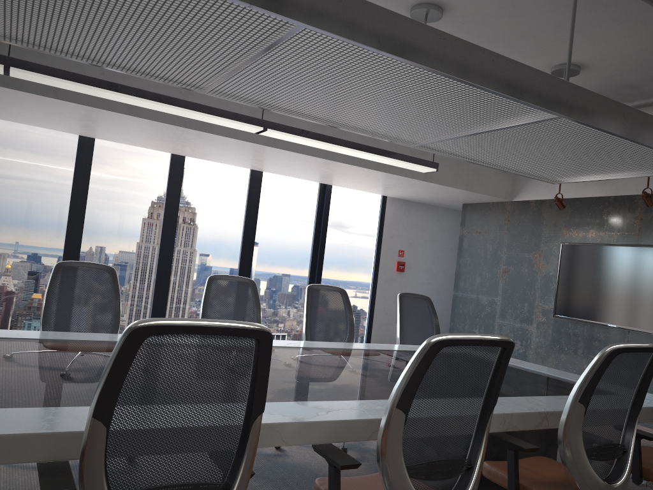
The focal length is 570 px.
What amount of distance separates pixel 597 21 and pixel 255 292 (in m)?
3.28

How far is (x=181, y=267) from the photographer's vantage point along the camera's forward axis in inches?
303

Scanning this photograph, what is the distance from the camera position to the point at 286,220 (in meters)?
8.46

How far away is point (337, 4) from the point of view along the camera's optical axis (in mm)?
2370

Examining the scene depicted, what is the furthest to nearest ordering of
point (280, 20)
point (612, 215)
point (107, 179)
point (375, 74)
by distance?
1. point (107, 179)
2. point (612, 215)
3. point (375, 74)
4. point (280, 20)

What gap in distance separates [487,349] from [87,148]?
636 centimetres

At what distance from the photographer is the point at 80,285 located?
12.3ft

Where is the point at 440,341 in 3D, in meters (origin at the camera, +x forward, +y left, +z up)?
(1.83, -0.37, -0.31)

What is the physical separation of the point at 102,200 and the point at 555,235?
5.83 meters

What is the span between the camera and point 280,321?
8451mm

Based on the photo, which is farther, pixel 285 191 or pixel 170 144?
pixel 285 191

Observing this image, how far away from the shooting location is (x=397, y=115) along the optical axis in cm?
353

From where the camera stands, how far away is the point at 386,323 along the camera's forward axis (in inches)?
367

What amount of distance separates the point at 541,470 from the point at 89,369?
2206mm

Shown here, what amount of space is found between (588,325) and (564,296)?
438mm

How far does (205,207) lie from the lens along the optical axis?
7837 mm

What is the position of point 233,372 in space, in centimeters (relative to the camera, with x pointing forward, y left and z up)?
(159, 26, -36)

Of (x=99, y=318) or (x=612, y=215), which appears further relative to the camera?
(x=612, y=215)

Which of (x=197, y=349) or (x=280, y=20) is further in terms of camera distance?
(x=280, y=20)

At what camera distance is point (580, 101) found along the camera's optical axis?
3163mm

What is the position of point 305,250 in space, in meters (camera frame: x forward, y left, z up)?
(8.63, 0.32, -0.08)

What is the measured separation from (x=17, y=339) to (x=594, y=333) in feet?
20.0

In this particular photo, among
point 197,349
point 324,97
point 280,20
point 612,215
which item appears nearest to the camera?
point 197,349
